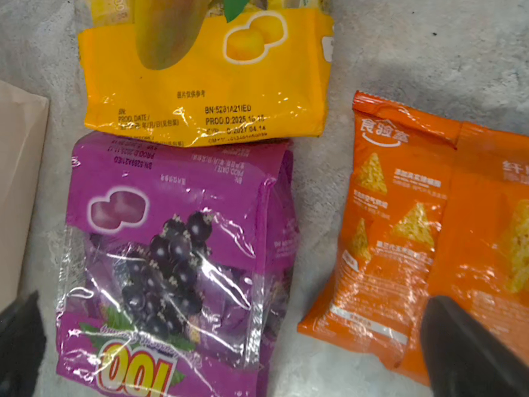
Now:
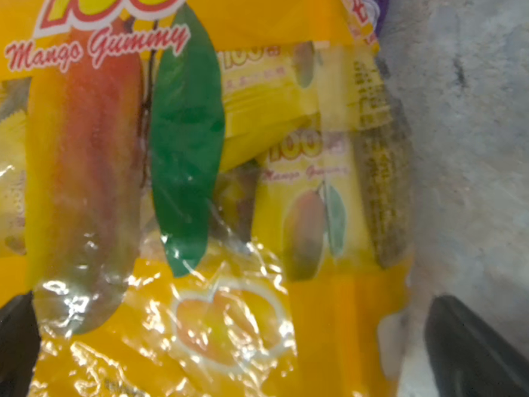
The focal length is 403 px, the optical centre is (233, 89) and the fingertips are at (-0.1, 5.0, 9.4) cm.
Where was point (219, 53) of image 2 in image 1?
out of view
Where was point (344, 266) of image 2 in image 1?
[309, 7]
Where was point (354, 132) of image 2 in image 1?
out of view
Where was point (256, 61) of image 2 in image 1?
out of view
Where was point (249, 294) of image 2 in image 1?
[269, 17]
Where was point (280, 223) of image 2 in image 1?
out of view
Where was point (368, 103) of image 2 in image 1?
out of view
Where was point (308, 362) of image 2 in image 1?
[294, 43]
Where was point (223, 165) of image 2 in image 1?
out of view
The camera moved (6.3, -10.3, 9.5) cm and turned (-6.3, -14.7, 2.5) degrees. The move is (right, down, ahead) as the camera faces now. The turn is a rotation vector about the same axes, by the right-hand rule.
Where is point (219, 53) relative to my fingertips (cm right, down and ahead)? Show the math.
Match in image 1: out of view, so can't triangulate
Estimated depth: about 9.3 cm
Right of the camera = (x - centre x) * depth / focal length = (219 - 233) * 9.3 / 403 = -0.3 cm
Down from the camera = (y - centre y) * depth / focal length = (53 - 89) * 9.3 / 403 = -0.8 cm
From the fingertips = (right, down, depth) - fingertips = (-0.3, -0.8, 9.3) - (-0.1, 5.0, 9.4) = (-0.2, -5.8, -0.1) cm
Would closing now pinch that exact spot? no
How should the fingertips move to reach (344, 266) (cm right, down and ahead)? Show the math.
Match in image 1: (309, 7)
Lens distortion: small
Corrected for the turn = (309, 7) rotated by (6.3, 14.7, -2.5) degrees = (423, -56)
Shift in y = -56 - 266 = -322 px
Pixels from centre = -56 - 89 = -145 px
Depth = (focal length * move down - pixels from centre * move ahead) / shift = (403 * (-10.3) - (-145) * 9.5) / (-322) = (-4150.9 - (-1377.5)) / (-322) = -2773.4 / (-322) = 8.6 cm
Right of the camera: about 2.4 cm
Down from the camera: about 3.5 cm
From the fingertips = (right, down, depth) - fingertips = (2.4, 3.5, 8.6) - (-0.1, 5.0, 9.4) = (2.5, -1.5, -0.8) cm
Would closing now pinch that exact spot? maybe
